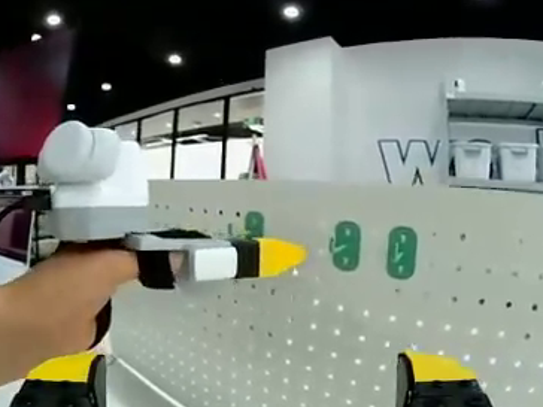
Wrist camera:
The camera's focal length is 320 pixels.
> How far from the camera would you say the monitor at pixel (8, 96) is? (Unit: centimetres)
60 centimetres
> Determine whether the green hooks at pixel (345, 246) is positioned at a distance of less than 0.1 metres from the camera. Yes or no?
no
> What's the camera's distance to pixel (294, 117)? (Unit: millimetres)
2773 millimetres
